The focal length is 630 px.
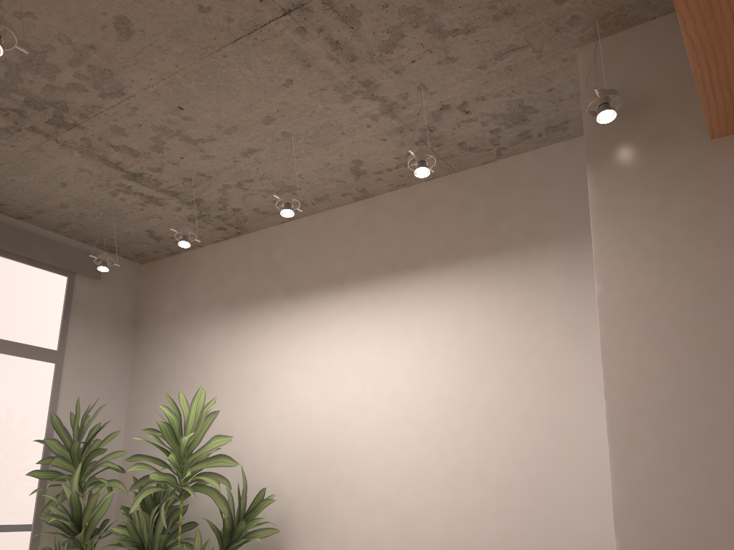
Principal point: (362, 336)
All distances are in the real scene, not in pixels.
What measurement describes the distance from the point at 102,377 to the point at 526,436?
136 inches

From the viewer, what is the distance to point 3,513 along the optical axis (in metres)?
4.31

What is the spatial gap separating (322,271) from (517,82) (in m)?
1.81

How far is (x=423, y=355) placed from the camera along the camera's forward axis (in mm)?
3717

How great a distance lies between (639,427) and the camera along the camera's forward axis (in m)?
2.30

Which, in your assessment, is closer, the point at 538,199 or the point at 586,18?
the point at 586,18

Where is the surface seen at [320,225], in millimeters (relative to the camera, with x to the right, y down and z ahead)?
(-295, -772, 4415)

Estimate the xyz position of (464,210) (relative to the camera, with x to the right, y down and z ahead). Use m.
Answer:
(0.61, -0.75, 3.77)

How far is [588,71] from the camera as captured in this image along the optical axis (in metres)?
2.72

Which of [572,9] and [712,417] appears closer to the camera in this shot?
[712,417]

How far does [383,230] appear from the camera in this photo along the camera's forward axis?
409cm

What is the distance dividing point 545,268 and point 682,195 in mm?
1049

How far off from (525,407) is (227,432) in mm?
2193

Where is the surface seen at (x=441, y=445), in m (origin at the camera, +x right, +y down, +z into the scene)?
(0.44, 0.61, 3.52)

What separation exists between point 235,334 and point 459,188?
1948mm

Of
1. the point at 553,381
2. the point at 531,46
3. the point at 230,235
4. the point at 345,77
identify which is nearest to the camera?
the point at 531,46

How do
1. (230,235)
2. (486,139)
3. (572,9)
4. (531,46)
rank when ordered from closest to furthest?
(572,9) → (531,46) → (486,139) → (230,235)

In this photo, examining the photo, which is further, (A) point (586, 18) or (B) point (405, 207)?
(B) point (405, 207)

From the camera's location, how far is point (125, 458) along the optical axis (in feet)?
16.7

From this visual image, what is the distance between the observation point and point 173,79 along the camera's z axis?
3.05 metres

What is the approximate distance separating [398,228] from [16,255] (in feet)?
9.21

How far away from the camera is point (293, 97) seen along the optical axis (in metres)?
3.16

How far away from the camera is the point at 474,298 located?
3.60 m
